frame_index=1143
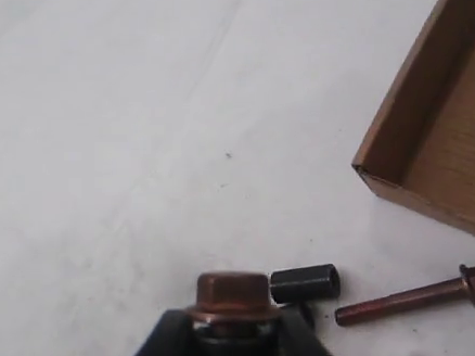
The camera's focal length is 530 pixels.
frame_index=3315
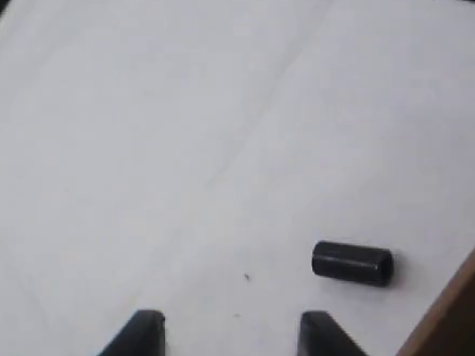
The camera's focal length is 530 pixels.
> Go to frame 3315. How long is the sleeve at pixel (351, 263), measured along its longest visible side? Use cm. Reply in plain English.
Based on the photo, the length of the sleeve at pixel (351, 263) is estimated at 3.8 cm.
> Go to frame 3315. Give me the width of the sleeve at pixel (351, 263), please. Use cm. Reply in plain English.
The breadth of the sleeve at pixel (351, 263) is about 1.7 cm.
